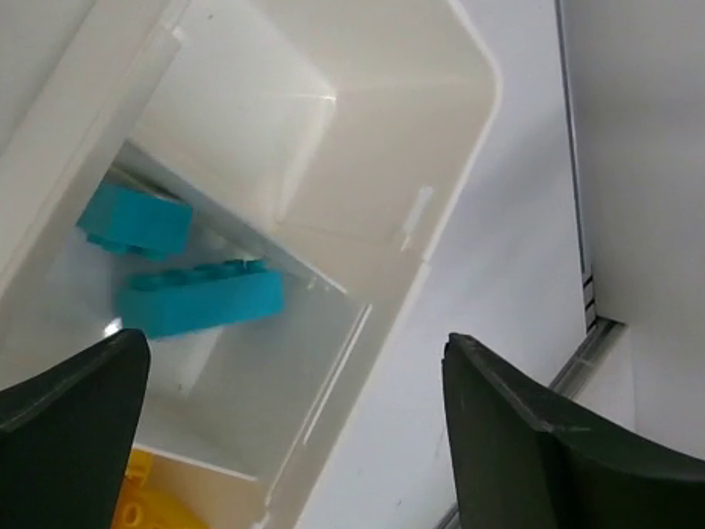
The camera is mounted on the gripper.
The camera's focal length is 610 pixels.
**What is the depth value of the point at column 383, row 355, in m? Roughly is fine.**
0.24 metres

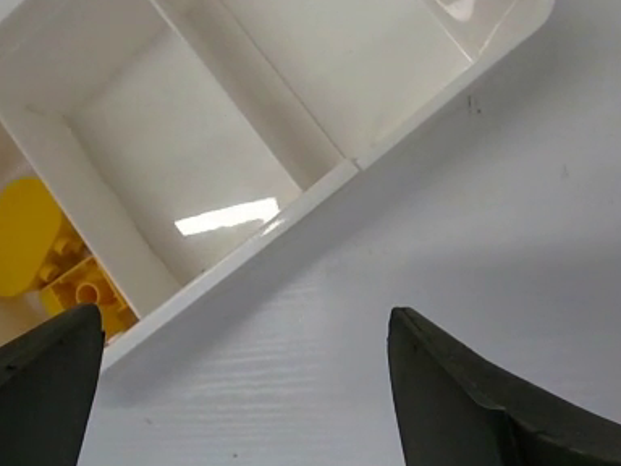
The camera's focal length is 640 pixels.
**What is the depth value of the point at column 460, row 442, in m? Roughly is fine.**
0.09 metres

